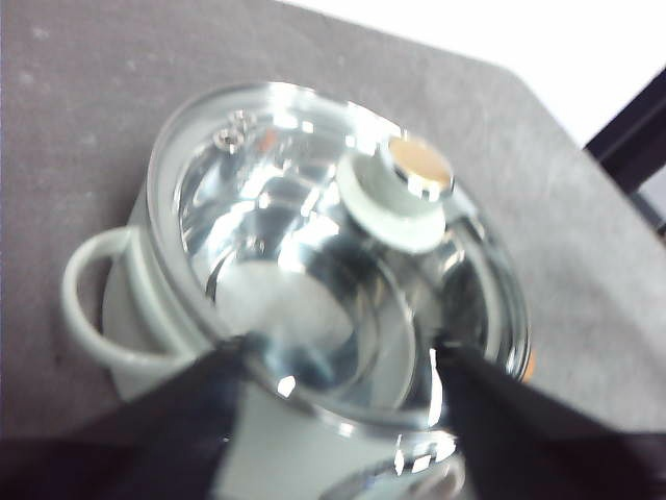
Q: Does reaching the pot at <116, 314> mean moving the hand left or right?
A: Left
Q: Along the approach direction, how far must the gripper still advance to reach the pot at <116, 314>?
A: 10.9cm
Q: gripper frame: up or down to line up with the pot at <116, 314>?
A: Down
